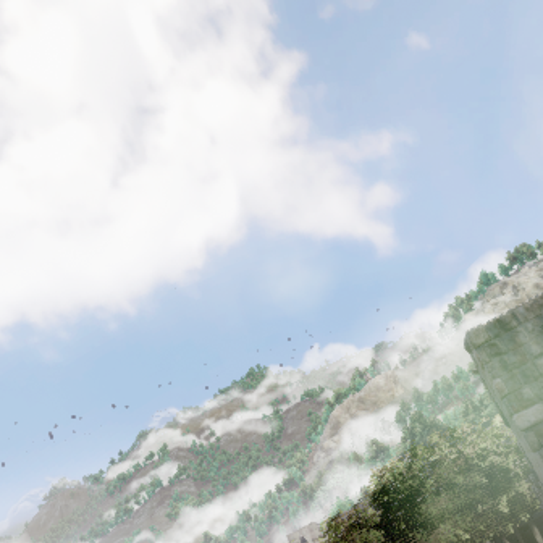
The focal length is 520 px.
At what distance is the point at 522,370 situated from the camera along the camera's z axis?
10678 millimetres

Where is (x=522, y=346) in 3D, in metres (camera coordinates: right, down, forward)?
(5.68, 1.71, 10.86)

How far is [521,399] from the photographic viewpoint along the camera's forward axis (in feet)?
34.4

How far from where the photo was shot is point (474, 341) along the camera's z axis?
11.3 meters

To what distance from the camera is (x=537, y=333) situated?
10.8m

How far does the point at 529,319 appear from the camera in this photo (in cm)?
1101

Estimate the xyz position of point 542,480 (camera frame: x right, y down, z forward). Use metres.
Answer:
(7.59, 5.89, 13.18)

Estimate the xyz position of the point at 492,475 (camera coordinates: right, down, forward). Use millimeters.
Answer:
(12536, 11653, 27098)

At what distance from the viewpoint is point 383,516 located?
21453 millimetres

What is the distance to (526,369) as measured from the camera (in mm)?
10663

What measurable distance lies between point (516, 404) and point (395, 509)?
1396cm

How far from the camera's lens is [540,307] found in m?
11.0

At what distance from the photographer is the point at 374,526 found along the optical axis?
20.2 m
